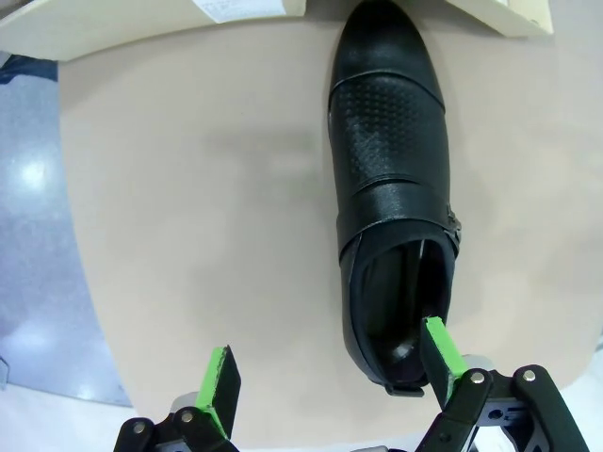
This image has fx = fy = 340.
Say the depth of the shoe at [392, 170]. Report lengths in meters.
=> 0.191
Find the depth of the point at [381, 186]. Report lengths in meters.
=> 0.187
If you measured from the camera, how much farther would the point at [245, 47] be than the point at [398, 150]? Report lengths in meters.
=> 0.030
Tell me which of the point at [469, 275] and the point at [246, 77] is more distant from the lens.
=> point at [469, 275]
distance from camera to the point at [360, 377]? Report lengths in meters.
=> 0.319
How far into the scene is the point at [346, 156], counting from the camera? Report lengths in meters.
=> 0.205
